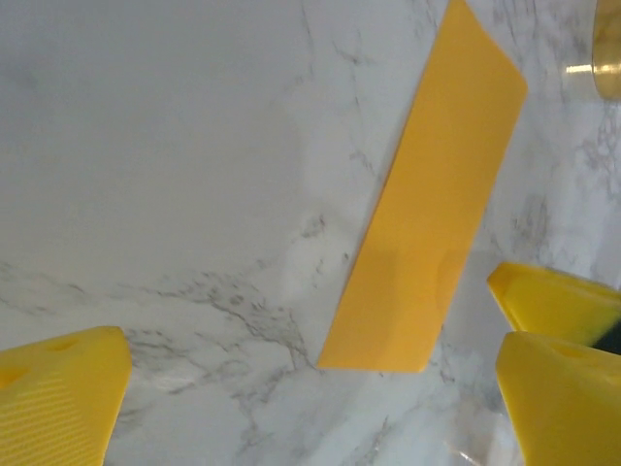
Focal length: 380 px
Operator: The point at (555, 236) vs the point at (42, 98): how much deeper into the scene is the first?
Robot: Approximately 0.257m
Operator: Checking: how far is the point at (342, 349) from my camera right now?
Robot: Approximately 0.196m
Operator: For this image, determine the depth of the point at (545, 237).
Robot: Approximately 0.339m
